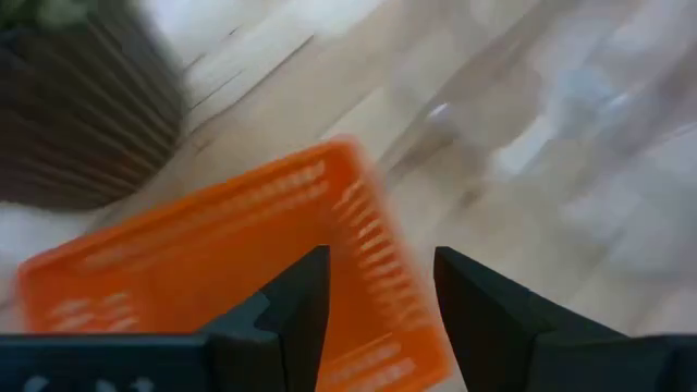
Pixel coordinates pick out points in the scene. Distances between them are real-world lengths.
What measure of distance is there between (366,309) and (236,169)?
118 millimetres

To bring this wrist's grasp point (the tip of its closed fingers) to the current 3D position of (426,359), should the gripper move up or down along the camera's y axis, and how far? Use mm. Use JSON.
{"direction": "down", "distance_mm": 74}

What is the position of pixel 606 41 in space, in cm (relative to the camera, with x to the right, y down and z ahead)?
(19.4, -12.0, 26.6)

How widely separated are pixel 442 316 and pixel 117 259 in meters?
0.185

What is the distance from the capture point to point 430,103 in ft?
0.797

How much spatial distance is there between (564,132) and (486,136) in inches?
2.29

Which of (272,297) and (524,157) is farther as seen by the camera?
(524,157)

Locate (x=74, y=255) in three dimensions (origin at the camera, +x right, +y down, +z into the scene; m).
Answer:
(-0.146, 0.030, 0.184)

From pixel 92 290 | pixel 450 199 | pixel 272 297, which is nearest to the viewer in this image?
pixel 272 297

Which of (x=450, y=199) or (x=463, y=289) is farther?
(x=450, y=199)

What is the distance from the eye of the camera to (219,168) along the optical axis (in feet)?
0.729

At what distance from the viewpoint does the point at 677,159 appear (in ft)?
0.812

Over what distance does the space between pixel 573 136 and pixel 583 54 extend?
0.225ft

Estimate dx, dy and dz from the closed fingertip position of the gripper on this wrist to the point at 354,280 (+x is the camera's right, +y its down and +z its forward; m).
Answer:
(-0.008, 0.029, 0.102)

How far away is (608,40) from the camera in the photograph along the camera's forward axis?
266 mm

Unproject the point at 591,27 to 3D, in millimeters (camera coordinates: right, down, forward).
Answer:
(184, -132, 268)

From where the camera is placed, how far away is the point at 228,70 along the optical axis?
0.236 metres

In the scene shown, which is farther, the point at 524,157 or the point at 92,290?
the point at 524,157

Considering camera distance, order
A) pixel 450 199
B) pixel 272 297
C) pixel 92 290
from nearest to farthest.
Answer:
pixel 272 297 < pixel 92 290 < pixel 450 199

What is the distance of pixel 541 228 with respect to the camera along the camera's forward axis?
0.229 metres

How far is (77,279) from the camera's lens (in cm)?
18.5

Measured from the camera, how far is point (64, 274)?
18.2cm

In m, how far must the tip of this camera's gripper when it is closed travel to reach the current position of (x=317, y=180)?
0.119

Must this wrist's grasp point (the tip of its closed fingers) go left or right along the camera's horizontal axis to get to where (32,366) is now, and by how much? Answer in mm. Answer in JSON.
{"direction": "left", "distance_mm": 43}

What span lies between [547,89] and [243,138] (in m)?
0.216

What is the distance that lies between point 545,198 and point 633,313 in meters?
0.089

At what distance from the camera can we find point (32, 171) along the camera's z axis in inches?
5.24
